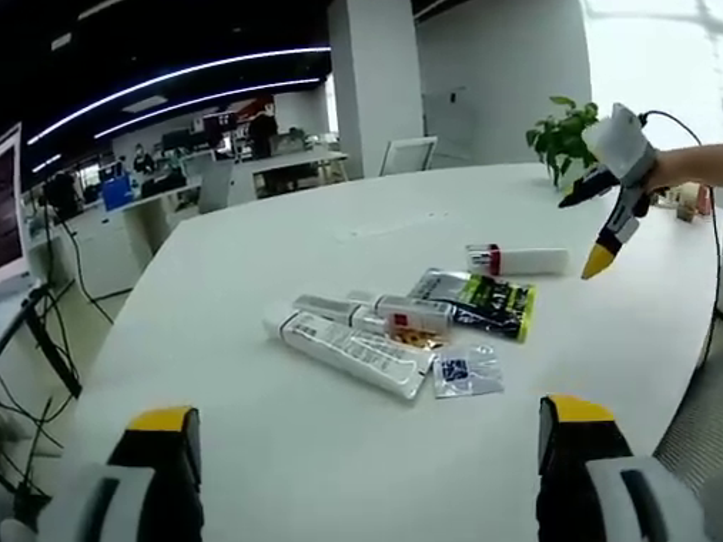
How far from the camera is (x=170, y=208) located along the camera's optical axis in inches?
93.32

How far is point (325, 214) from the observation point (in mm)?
770

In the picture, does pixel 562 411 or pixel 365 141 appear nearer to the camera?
pixel 562 411

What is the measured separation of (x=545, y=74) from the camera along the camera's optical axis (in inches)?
74.42

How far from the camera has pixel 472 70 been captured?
102.70 inches

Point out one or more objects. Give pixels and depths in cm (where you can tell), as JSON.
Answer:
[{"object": "round white table", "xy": [261, 267], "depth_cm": 52.3}, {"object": "red band", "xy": [495, 260]}, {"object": "long white flat box", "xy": [347, 348], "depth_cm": 28.1}, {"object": "orange label", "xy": [415, 338], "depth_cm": 31.5}]

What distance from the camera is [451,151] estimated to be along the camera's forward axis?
11.120 ft

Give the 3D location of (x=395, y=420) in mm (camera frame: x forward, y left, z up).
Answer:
(227, -28, -123)

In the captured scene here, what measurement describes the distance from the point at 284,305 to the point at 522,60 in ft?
10.040

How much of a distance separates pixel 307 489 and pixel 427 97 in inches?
162.86

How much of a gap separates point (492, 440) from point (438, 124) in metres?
3.877

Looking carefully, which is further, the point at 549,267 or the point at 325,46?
the point at 325,46

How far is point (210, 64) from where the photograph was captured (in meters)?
3.431

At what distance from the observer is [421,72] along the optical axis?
10.919 feet

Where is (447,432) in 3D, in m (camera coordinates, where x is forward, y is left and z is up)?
(0.209, -0.067, -0.128)

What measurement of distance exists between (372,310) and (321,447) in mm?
159

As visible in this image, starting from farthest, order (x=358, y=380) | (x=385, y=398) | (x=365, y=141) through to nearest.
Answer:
(x=365, y=141)
(x=358, y=380)
(x=385, y=398)

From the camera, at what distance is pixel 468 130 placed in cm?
301.1
